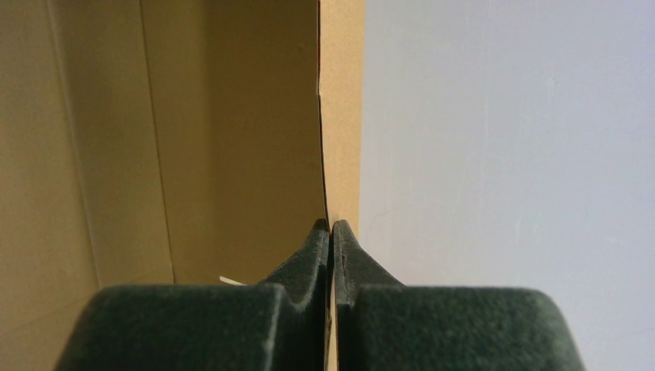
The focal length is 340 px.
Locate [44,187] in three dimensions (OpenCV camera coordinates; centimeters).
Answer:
(-17.6, -0.2, 20.2)

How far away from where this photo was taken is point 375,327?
0.108 ft

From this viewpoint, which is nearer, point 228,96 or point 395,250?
point 228,96

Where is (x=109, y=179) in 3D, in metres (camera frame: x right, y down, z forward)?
(-0.159, -0.008, 0.235)

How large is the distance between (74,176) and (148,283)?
0.098 meters

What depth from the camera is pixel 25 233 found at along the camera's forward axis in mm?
195

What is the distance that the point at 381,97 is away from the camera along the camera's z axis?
0.489m

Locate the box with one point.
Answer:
(232, 139)

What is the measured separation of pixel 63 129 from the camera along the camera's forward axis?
208 mm

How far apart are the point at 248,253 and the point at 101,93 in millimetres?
147

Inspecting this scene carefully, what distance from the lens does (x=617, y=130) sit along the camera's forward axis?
1.234ft

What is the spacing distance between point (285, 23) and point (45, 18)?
146 mm

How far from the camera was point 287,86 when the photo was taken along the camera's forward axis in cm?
18.1

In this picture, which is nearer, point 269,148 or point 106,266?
point 269,148

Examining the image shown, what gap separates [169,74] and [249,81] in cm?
8.1

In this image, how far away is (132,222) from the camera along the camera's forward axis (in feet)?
0.824

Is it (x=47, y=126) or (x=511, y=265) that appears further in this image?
(x=511, y=265)

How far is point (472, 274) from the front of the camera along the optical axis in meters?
0.466
